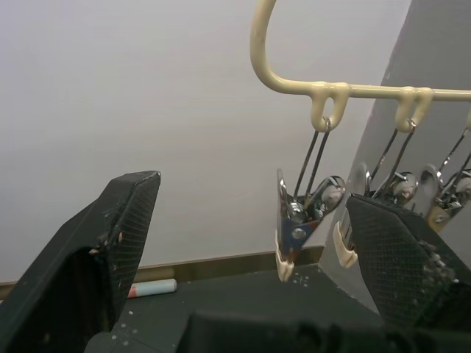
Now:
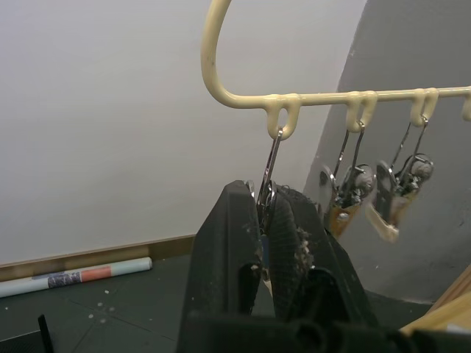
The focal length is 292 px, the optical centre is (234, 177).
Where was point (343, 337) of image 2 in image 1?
on the gripper
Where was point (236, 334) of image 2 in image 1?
on the gripper
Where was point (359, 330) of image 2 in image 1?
on the gripper
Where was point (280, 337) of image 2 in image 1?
on the gripper
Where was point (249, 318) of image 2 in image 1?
on the gripper
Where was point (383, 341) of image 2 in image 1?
on the gripper
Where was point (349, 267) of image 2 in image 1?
on the gripper
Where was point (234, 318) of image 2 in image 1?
on the gripper
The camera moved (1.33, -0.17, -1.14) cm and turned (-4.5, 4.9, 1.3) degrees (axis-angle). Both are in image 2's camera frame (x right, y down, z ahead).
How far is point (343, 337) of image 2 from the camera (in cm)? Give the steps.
In image 1: it moves with the camera, so can't triangulate
Depth ≈ 5.2 cm
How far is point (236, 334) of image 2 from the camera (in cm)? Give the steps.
In image 1: it moves with the camera, so can't triangulate
Depth ≈ 5.1 cm
